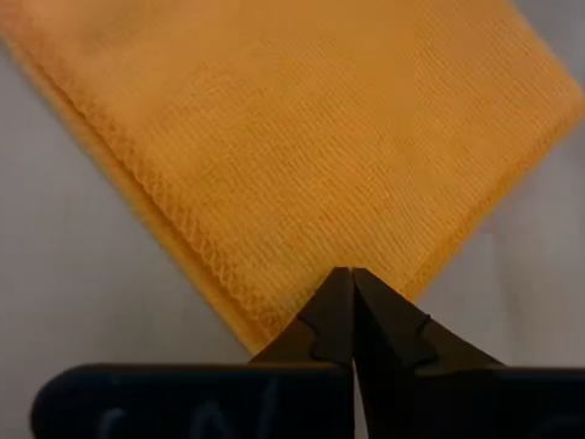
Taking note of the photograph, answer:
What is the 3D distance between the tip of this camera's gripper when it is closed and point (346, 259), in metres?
0.01

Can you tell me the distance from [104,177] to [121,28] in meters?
0.04

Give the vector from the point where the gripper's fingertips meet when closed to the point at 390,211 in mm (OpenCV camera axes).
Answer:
(11, -23, 7)

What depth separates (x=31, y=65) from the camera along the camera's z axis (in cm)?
9.7

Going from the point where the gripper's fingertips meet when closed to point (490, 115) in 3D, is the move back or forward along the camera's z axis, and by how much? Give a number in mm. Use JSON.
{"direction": "forward", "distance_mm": 26}

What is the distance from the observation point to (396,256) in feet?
0.37

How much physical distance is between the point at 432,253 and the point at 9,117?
113 millimetres

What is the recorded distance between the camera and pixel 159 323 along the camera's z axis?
92 millimetres

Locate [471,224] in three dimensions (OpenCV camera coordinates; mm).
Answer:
(57, 2, 123)

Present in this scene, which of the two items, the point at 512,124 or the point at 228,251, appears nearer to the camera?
the point at 228,251

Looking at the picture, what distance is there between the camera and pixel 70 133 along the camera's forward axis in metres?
0.10

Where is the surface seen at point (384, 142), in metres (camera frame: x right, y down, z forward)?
(0.029, -0.024, 0.121)

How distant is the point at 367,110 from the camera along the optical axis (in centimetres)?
12.1

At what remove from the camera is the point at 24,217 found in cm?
8.9

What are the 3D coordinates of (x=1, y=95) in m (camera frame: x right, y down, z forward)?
(-0.066, -0.028, 0.094)

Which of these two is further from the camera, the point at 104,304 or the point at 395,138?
the point at 395,138

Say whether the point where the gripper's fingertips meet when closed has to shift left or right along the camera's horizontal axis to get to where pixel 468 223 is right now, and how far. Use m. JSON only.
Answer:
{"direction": "right", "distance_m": 0.038}

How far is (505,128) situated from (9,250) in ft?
0.49

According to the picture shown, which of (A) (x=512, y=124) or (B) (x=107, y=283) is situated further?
(A) (x=512, y=124)

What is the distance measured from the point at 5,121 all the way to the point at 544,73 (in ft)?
0.57

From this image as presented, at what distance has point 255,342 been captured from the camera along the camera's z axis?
9.7 centimetres

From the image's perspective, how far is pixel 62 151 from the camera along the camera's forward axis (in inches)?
3.73

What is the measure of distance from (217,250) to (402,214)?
55mm

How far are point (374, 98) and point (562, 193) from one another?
0.09 meters

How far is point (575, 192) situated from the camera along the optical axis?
146 mm
